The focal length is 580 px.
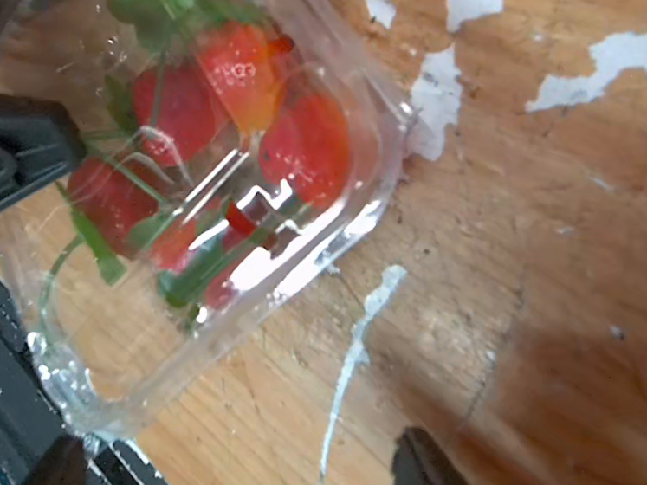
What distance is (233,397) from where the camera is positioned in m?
0.15

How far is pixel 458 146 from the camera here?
11.8 cm

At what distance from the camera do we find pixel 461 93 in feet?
0.38

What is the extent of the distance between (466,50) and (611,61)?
2.4 centimetres

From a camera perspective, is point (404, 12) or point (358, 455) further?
point (358, 455)

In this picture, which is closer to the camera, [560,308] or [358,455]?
[560,308]

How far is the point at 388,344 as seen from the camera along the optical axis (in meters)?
0.13

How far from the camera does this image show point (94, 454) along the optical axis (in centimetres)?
19.1

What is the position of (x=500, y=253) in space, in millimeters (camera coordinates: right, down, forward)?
(32, 1, 117)

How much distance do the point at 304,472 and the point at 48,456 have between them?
7.2 cm

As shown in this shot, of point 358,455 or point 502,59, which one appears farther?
point 358,455

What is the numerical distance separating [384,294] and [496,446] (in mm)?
33

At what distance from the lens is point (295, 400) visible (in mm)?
146

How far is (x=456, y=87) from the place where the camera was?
11.6cm

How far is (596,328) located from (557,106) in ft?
0.12

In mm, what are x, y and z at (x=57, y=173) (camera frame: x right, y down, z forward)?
(-54, -13, 111)

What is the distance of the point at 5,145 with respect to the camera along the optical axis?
0.346 ft
